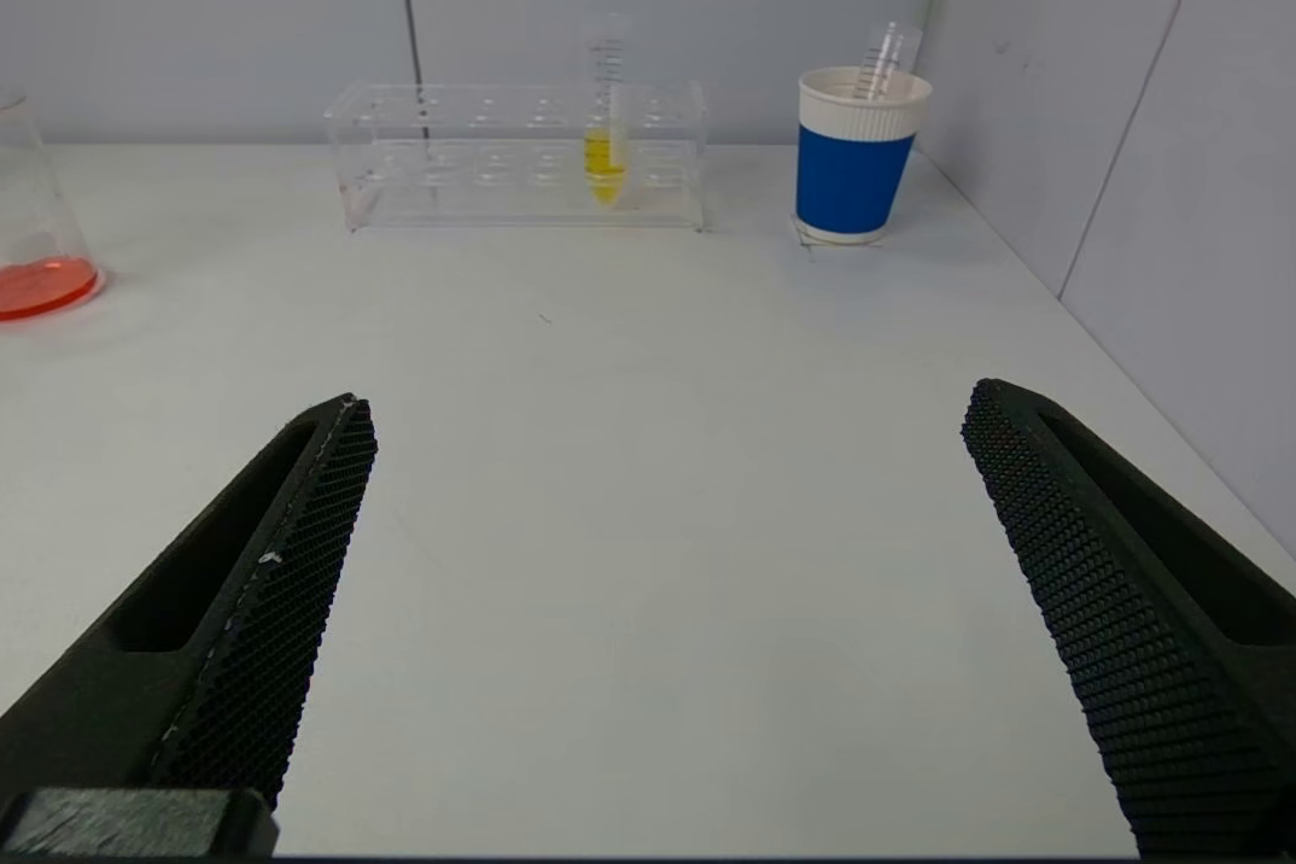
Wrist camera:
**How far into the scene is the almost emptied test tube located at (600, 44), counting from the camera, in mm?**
623

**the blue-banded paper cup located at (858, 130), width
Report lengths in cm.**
6.3

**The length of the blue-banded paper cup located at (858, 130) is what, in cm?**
8.9

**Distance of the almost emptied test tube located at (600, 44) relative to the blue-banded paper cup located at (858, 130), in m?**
0.268

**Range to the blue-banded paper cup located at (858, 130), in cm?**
45.0

